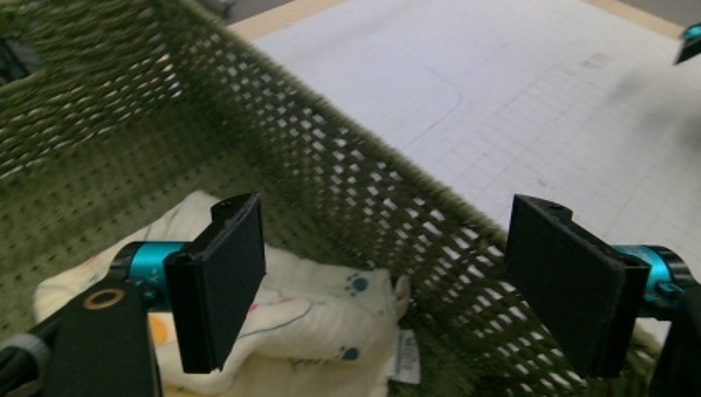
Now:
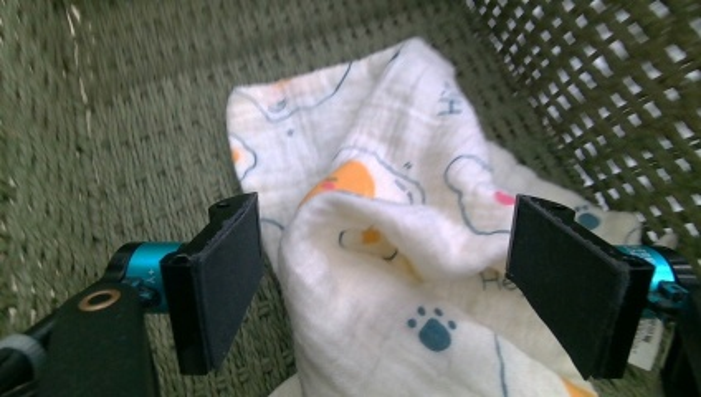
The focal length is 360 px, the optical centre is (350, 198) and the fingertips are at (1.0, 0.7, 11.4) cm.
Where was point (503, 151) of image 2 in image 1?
[286, 253]
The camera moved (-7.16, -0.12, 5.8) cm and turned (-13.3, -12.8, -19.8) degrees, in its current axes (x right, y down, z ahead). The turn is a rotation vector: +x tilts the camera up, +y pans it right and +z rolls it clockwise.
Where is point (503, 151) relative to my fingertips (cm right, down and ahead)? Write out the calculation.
In image 1: (286, 253)
Lens distortion: small
Corrected for the turn = (286, 253) rotated by (13.3, 12.8, 19.8) degrees = (366, 159)
Shift in x = 366 - 503 = -137 px
Pixels from centre = 366 - 350 = 16 px
Depth = (focal length × move right - pixels from centre × move ahead) / shift = (360 × (-7.16) - 16 × 5.8) / (-137) = (-2577.6 - 92.8) / (-137) = -2670.4 / (-137) = 19.5 cm
Right of the camera = (x - centre x) × depth / focal length = (503 - 350) × 19.5 / 360 = 8.3 cm
Down from the camera = (y - centre y) × depth / focal length = (151 - 198) × 19.5 / 360 = -2.5 cm
From the fingertips = (right, down, depth) - fingertips = (8.3, -2.5, 19.5) - (1.0, 0.7, 11.4) = (7.3, -3.2, 8.1) cm
If I closed now, would that point be between the fingertips? no
